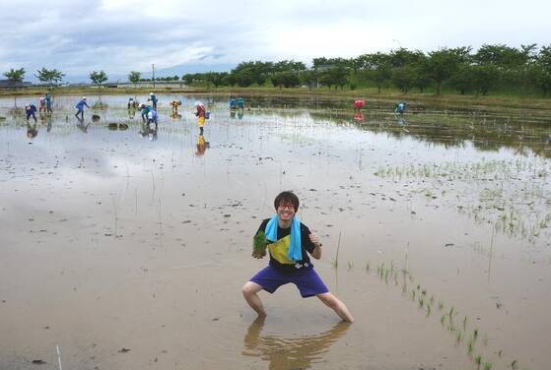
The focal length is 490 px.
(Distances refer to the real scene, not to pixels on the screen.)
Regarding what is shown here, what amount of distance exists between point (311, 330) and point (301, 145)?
1446 cm

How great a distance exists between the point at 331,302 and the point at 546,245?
4.76m

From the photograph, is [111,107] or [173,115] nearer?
[173,115]

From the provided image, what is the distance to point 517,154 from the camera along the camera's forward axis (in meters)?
18.1

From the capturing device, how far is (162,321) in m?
5.57

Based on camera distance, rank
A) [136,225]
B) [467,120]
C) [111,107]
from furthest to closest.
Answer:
[111,107], [467,120], [136,225]

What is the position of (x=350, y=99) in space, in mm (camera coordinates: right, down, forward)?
(9118, -10379, 59552)

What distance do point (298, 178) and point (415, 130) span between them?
570 inches

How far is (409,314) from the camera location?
5.84 metres

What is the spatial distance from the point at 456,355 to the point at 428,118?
30.2m

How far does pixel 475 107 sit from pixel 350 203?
129 ft

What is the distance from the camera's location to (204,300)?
20.1ft

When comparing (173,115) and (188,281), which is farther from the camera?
(173,115)

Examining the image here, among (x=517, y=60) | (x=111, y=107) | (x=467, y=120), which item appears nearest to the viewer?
(x=467, y=120)

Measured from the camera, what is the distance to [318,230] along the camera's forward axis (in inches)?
347

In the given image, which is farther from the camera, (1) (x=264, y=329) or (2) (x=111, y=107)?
(2) (x=111, y=107)

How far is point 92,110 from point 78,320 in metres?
35.0

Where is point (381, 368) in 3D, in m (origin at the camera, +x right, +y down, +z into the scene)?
(1.02, 1.77, 4.71)

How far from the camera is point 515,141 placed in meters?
21.6

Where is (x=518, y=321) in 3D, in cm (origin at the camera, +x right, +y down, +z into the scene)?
(281, 158, 564)

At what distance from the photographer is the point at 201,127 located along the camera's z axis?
22.6 meters

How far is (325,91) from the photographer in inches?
3012

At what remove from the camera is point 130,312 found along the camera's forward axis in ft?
18.8
